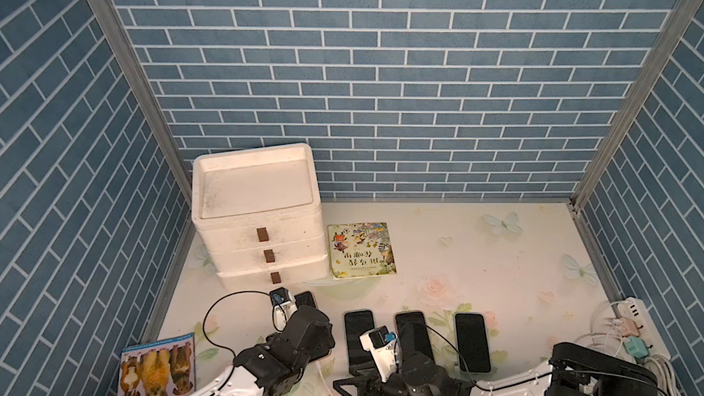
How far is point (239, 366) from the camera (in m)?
0.583
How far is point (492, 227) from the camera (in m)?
1.177
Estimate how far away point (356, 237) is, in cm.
113.8
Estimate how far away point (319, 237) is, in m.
0.944
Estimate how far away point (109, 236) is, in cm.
86.7
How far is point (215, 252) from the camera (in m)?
0.918
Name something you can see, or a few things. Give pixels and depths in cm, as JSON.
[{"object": "green picture book", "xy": [361, 249], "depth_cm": 111.4}]
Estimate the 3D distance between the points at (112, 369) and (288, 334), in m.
0.512
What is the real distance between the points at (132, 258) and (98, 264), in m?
0.115
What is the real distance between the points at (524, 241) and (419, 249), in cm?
30.5
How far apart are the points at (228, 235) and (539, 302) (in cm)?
76.7
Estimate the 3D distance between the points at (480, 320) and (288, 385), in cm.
52.4
